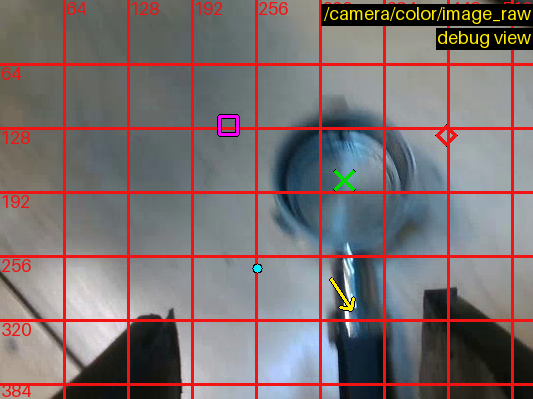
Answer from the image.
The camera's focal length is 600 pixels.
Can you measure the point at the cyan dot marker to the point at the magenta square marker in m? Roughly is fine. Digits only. 0.07
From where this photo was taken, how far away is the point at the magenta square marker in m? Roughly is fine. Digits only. 0.30
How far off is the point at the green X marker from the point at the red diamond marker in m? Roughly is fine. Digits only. 0.05
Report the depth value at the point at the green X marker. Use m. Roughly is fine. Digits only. 0.28
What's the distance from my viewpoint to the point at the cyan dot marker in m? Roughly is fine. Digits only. 0.28
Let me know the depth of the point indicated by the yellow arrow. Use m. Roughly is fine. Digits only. 0.25
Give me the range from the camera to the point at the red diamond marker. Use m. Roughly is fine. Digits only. 0.29
